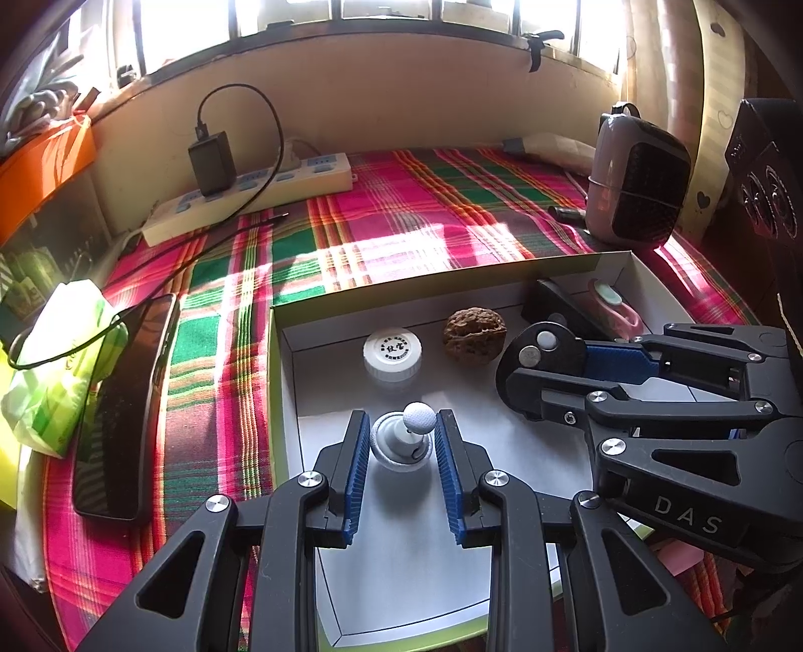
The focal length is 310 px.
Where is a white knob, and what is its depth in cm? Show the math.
Position in the image: (419, 417)
Opposite edges: (402, 418), (435, 418)
Size in pixels = 435 - 402 = 33 px
True size ≈ 1.2 cm
Depth = focal length × true size / size in pixels = 310 × 1.2 / 33 = 11.3 cm
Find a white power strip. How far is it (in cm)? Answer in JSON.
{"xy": [321, 175], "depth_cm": 28.2}
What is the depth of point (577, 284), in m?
0.18
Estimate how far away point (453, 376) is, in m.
0.15
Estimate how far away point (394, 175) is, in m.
0.33
